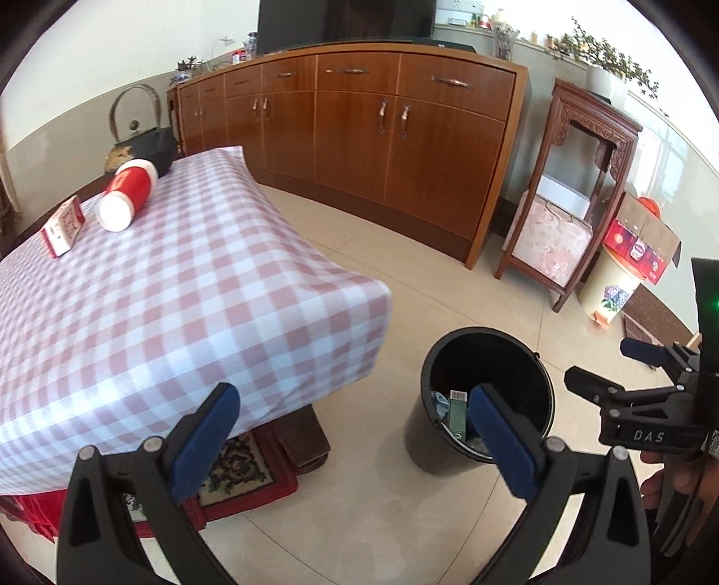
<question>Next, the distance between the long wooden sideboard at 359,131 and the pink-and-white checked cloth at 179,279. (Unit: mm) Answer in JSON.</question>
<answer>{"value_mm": 993}</answer>
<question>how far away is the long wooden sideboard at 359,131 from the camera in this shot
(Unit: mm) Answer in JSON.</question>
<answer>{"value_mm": 903}</answer>
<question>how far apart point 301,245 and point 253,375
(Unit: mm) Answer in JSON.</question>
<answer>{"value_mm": 127}</answer>
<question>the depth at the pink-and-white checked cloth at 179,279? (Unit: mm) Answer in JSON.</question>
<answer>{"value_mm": 173}</answer>
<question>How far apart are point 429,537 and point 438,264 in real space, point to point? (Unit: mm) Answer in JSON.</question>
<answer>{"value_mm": 865}</answer>
